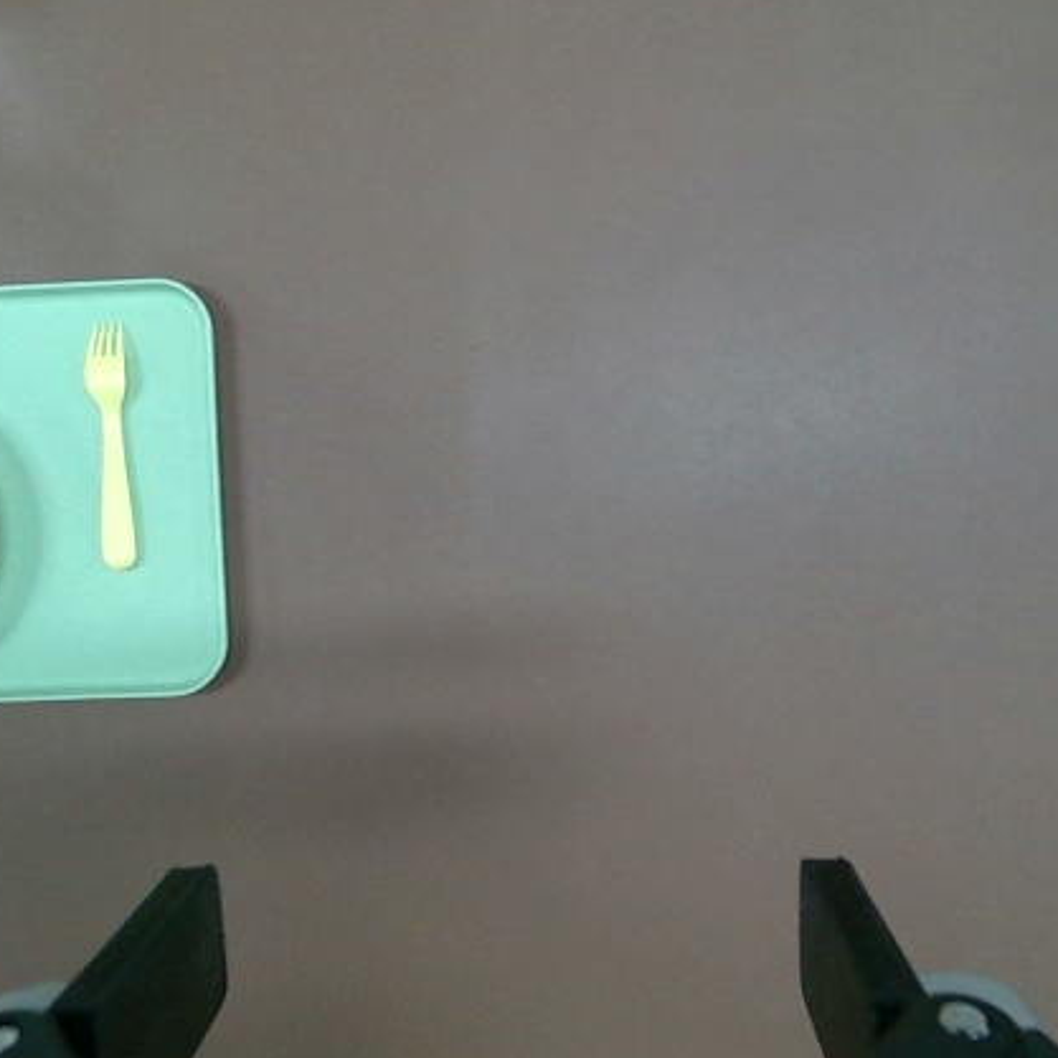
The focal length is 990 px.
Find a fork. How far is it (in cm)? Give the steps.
Location: (105, 351)
Edges: (102, 323), (116, 569)
Size in pixels = √((116 − 102)² + (569 − 323)²) = 246 px
Physical size ≈ 15.8 cm
Distance = focal length × physical size / size in pixels = 990 × 15.8 / 246 = 63.6 cm
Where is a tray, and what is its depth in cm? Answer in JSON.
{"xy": [67, 627], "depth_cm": 63.0}
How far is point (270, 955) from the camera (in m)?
0.634
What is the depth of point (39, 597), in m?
0.631
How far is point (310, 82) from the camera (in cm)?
62.3
